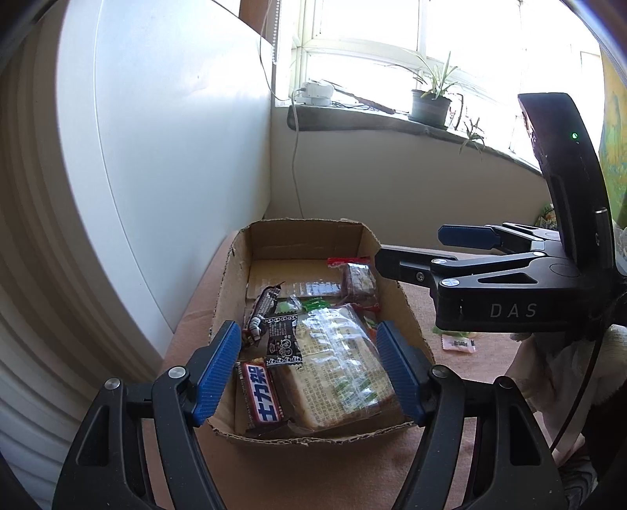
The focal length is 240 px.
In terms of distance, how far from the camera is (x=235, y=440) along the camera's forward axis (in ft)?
0.373

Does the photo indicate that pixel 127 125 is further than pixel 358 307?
No

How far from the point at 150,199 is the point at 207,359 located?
0.181 m

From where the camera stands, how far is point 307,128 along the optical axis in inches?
25.26

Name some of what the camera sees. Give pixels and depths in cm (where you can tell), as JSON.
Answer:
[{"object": "red-topped bag", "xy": [357, 275], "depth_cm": 26.8}, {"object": "cardboard box", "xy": [229, 275], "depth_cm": 24.1}, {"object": "large clear cracker pack", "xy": [341, 361]}, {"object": "pink packet", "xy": [459, 344], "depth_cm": 23.7}, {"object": "potted plant", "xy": [431, 104], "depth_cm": 57.7}]

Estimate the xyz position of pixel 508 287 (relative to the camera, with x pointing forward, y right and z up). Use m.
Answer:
(0.066, 0.074, -0.010)

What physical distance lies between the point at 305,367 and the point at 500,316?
14.3cm

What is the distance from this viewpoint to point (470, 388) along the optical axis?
62 millimetres

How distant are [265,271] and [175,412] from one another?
0.893 feet

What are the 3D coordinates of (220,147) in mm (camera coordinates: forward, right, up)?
(332, -140, 178)

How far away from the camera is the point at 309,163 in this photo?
0.703 metres

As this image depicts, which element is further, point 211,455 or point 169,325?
point 169,325

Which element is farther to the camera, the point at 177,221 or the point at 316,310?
the point at 177,221

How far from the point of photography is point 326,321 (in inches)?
8.38

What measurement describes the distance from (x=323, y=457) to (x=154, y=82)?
1.182ft

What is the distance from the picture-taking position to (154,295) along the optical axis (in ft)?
0.675

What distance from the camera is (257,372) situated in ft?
0.605

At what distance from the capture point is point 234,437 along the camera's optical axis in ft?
0.365
